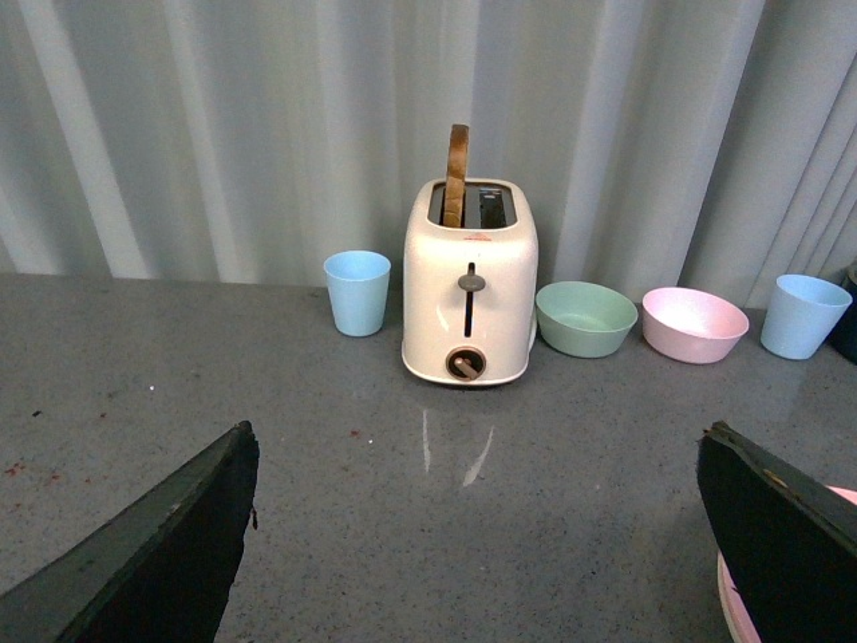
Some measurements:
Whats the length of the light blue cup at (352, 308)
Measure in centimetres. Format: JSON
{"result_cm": 10.6}
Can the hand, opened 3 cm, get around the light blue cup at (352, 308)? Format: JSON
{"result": false}
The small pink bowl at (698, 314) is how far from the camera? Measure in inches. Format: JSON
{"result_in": 26.7}
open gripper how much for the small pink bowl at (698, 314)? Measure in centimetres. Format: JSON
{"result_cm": 11.2}
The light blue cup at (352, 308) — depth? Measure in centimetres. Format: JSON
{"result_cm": 61.8}
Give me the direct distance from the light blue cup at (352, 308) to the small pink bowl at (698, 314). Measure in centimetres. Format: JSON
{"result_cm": 43.6}
